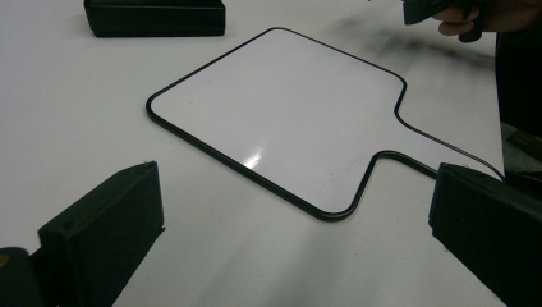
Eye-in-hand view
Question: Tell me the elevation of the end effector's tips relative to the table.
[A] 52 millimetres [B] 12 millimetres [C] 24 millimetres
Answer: [A] 52 millimetres

